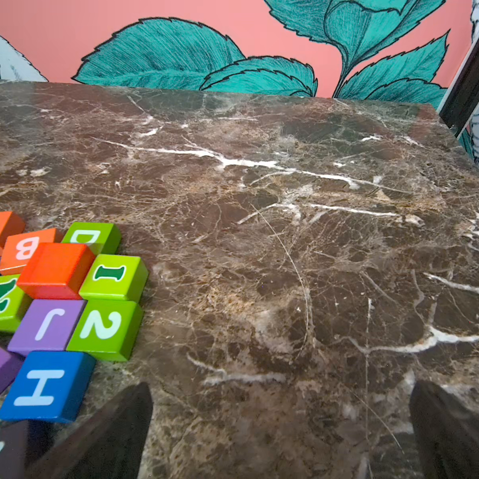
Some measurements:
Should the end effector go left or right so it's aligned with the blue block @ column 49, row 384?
left

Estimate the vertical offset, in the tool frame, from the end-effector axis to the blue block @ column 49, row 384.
3 centimeters down

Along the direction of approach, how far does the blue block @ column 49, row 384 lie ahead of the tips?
3 centimeters

